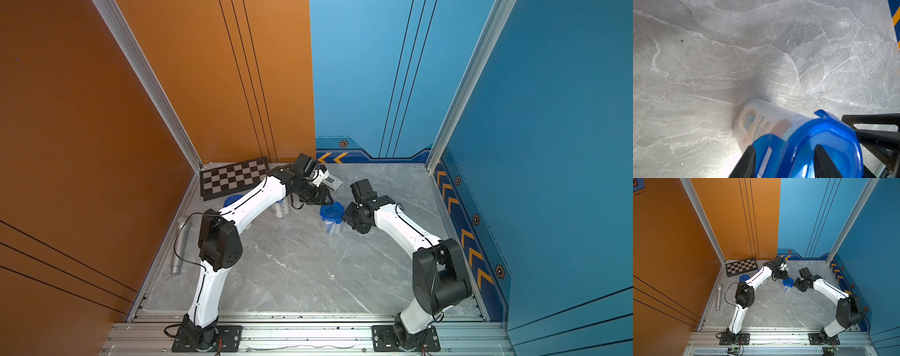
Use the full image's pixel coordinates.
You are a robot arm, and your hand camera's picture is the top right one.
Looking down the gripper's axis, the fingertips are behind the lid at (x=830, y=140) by 0.010 meters.
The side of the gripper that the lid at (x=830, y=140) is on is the right.
